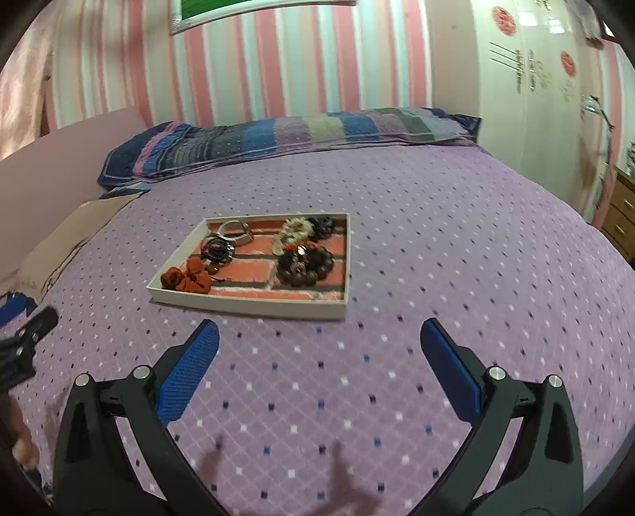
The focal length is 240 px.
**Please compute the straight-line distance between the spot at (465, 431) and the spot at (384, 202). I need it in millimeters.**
520 millimeters

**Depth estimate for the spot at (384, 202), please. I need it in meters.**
0.584 meters

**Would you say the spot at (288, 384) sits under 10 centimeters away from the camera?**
Nope

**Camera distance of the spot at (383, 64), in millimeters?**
1322 millimeters

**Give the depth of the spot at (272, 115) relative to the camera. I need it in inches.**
60.4 inches

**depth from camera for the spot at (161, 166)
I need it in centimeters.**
105.4 centimeters

